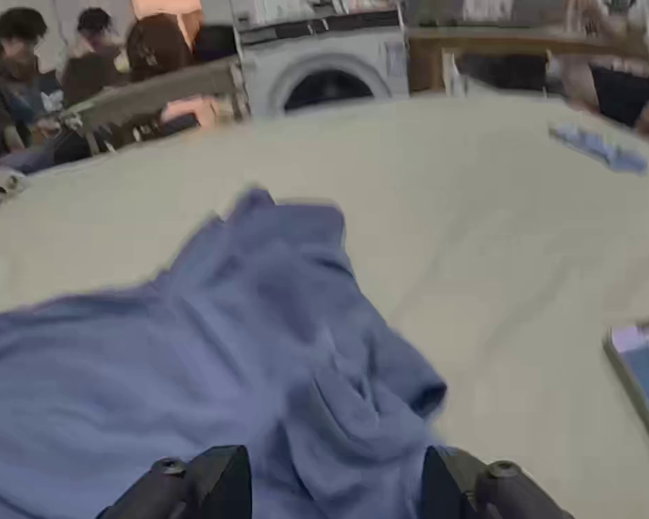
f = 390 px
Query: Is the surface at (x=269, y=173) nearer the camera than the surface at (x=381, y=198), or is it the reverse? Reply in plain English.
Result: Going with the surface at (x=381, y=198).
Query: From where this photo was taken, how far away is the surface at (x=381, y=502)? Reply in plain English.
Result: Around 6 inches.
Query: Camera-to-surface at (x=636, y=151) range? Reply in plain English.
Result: I'd say 21 inches.
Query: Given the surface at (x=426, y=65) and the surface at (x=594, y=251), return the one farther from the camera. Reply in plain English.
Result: The surface at (x=426, y=65) is the farther one.
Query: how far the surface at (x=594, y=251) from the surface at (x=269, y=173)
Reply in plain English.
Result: ~18 inches
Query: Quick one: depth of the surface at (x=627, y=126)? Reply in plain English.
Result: 43 inches, roughly.
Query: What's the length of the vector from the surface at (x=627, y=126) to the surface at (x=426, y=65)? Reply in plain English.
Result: I'd say 31 inches.
